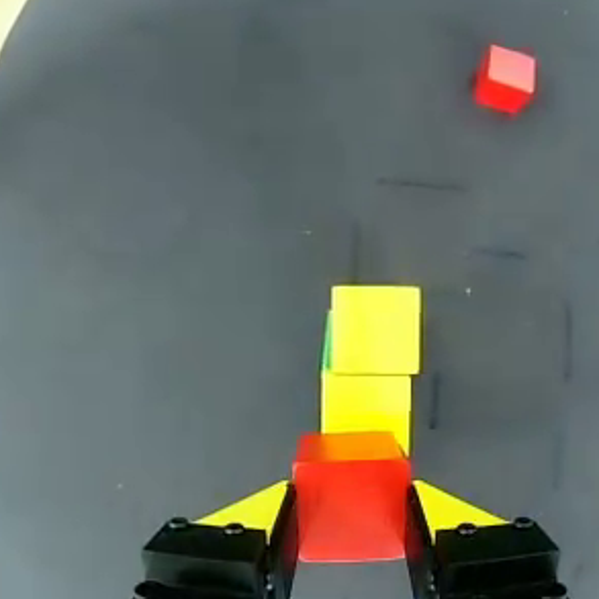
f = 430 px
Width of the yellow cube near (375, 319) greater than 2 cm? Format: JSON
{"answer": true}

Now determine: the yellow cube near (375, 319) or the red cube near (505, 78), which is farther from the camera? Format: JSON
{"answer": "red cube"}

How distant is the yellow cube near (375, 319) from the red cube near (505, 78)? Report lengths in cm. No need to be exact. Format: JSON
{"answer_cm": 18}

